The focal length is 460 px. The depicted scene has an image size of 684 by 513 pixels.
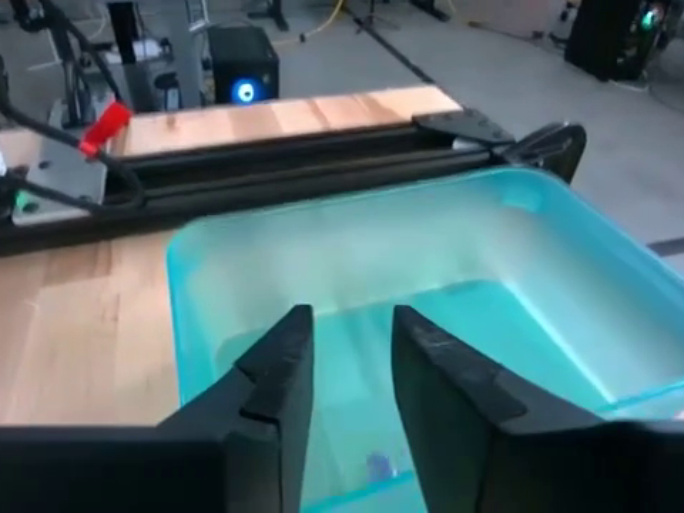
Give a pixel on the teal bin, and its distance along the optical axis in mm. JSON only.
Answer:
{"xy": [606, 287], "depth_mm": 214}

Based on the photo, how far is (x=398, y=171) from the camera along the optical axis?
32.6 centimetres

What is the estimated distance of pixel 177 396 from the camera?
0.206 m

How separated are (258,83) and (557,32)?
283.8 centimetres

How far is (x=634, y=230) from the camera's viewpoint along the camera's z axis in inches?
67.87

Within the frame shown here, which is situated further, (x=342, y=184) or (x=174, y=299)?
(x=342, y=184)

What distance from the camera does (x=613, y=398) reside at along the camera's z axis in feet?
0.703

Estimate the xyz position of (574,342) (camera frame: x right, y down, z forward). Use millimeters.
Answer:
(116, 43, 238)

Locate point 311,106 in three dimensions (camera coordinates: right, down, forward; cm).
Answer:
(-3.1, -14.9, 45.6)

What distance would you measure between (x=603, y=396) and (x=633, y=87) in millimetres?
3201

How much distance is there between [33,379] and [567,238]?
26.3 cm

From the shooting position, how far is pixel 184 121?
1.385 ft

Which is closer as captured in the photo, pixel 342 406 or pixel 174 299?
pixel 174 299

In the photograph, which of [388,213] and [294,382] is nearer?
[294,382]

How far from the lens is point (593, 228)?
214 millimetres

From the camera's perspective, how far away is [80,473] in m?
0.033

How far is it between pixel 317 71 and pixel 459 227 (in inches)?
113.03

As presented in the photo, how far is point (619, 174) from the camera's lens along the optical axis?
2.021 metres
